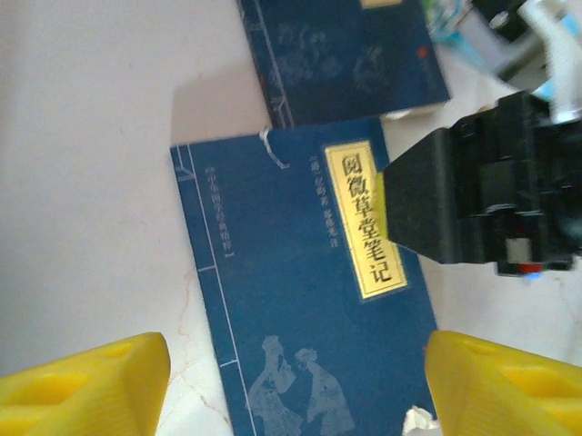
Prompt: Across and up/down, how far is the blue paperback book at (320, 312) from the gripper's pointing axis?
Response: To center the blue paperback book at (320, 312) on the tool axis, the gripper moves 14 mm right and 61 mm down.

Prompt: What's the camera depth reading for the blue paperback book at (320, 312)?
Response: Approximately 198 mm.

